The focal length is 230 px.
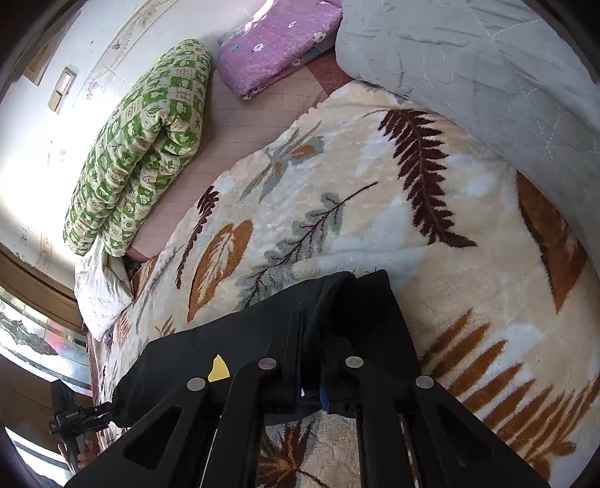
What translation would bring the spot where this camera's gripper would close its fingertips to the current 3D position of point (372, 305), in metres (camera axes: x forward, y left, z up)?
(0.012, -0.041, 0.007)

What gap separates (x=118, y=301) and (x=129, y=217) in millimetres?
279

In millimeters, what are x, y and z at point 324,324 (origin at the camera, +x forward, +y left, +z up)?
(119, -10, -35)

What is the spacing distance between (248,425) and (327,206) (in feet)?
0.673

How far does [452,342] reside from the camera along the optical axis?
113mm

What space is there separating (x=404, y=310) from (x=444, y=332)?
3.2 centimetres

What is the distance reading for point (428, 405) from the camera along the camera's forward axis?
0.173ft

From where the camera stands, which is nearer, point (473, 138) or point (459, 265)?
point (459, 265)

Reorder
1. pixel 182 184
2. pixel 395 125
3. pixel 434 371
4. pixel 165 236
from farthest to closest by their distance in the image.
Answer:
1. pixel 165 236
2. pixel 182 184
3. pixel 395 125
4. pixel 434 371

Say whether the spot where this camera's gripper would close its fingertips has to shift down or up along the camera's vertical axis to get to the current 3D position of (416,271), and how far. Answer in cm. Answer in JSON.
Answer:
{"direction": "up", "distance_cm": 2.7}

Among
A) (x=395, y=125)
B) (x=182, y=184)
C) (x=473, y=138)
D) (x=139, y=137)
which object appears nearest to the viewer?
(x=473, y=138)

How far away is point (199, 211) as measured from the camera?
17.81 inches

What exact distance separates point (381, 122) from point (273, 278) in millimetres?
220

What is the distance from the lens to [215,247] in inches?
13.19

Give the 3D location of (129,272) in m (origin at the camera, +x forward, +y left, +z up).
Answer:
(0.559, 0.547, -0.044)

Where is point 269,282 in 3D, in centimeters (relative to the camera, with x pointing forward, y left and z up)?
(22.4, 3.6, -2.4)

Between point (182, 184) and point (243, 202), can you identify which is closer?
point (243, 202)

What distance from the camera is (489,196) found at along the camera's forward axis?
0.435 ft

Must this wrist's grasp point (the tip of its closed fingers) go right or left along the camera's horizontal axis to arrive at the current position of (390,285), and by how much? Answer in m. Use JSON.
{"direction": "right", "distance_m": 0.058}

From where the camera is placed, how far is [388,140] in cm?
21.8

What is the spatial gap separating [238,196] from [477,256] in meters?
0.352

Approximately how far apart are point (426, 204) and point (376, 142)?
4.24 inches

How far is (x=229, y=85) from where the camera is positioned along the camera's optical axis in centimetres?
32.7

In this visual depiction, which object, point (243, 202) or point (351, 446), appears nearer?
point (351, 446)

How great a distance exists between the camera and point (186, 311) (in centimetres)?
31.0

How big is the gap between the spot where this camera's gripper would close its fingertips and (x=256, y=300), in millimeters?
116

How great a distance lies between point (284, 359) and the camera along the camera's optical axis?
0.287 ft
